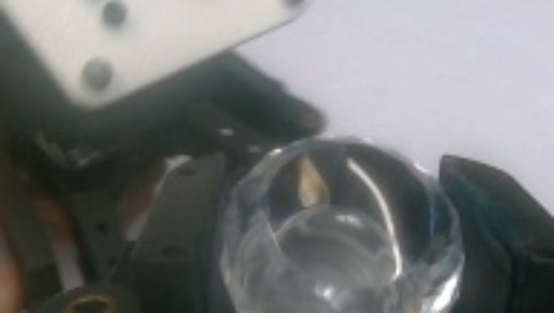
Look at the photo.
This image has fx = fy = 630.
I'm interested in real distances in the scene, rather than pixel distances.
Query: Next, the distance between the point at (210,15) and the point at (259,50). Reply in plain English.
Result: From the point at (210,15) to the point at (259,50) it is 25.2 centimeters.
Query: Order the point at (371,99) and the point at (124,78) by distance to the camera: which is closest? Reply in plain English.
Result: Out of the point at (371,99) and the point at (124,78), closest to the camera is the point at (124,78).
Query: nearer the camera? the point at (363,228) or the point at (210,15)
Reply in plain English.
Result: Between the point at (363,228) and the point at (210,15), the one more in the foreground is the point at (363,228).
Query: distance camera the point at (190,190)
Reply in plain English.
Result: The distance from the camera to the point at (190,190) is 9.5 centimeters.
